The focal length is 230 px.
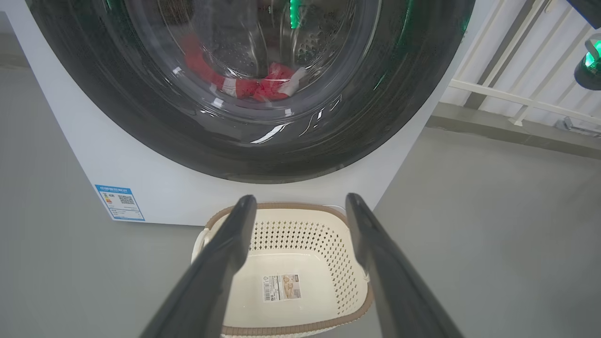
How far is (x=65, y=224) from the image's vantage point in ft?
1.616

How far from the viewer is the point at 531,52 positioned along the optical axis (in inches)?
44.58

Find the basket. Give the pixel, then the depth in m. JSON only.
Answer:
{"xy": [329, 243], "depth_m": 0.511}

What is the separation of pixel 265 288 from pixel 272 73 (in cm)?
41.6

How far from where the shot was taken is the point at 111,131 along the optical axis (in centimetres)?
34.7

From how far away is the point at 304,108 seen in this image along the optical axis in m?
0.362

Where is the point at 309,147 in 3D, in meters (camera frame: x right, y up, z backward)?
(0.013, 0.027, -0.345)

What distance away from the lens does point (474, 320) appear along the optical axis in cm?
49.2

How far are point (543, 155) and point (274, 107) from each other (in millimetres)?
1610

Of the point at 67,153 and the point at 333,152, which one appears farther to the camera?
the point at 67,153

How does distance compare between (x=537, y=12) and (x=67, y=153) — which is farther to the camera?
(x=537, y=12)

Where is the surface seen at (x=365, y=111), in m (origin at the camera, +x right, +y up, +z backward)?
(0.089, 0.074, -0.315)

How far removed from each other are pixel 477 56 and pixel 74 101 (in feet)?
5.248

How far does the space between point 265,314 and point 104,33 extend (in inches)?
19.63

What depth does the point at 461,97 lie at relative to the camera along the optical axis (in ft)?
4.356

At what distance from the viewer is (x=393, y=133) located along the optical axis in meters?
0.334

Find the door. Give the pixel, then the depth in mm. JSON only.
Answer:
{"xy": [262, 155], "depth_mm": 351}

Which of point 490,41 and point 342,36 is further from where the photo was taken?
point 490,41

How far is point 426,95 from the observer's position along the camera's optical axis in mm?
298
